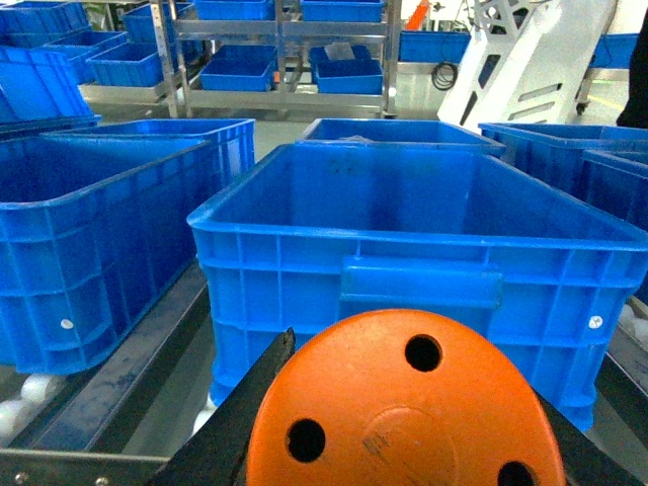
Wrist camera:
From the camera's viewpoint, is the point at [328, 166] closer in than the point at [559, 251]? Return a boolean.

false

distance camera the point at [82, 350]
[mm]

about 361 millimeters

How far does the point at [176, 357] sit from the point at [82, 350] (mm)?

about 83 millimeters

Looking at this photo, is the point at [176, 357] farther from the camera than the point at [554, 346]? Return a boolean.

true

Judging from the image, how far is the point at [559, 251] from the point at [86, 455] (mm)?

about 340 millimeters

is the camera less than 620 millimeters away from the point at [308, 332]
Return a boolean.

true

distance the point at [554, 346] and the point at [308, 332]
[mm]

about 176 millimeters

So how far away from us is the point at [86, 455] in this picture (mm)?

about 274 millimeters

